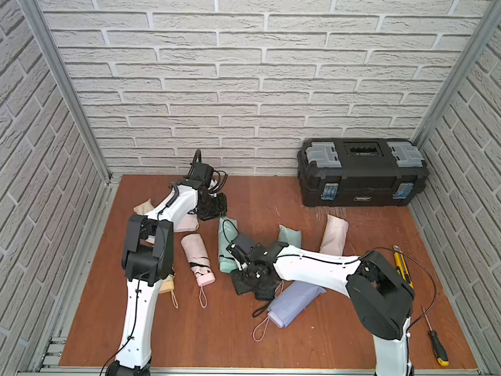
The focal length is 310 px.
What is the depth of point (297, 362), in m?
0.81
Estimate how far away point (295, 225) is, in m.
1.09
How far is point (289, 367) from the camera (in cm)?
80.2
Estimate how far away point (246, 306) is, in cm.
90.1
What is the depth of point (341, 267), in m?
0.55
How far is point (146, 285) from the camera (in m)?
0.63
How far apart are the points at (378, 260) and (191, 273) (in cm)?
58.7
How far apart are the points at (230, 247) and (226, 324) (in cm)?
26.4
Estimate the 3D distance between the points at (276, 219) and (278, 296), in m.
0.30
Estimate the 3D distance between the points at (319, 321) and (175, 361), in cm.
41.0
